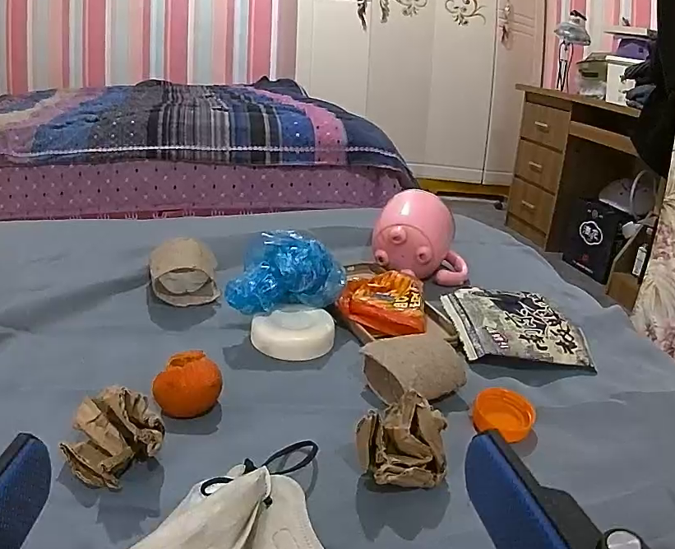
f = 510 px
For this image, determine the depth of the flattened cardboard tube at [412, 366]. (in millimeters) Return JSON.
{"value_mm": 297}
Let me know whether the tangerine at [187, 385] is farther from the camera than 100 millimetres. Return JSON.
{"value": true}
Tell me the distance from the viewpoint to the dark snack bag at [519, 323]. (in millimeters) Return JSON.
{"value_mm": 380}
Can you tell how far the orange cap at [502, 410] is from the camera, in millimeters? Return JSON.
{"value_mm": 294}
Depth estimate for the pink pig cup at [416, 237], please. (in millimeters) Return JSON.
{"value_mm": 455}
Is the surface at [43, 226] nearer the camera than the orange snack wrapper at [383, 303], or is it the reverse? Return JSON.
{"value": "orange snack wrapper at [383, 303]"}
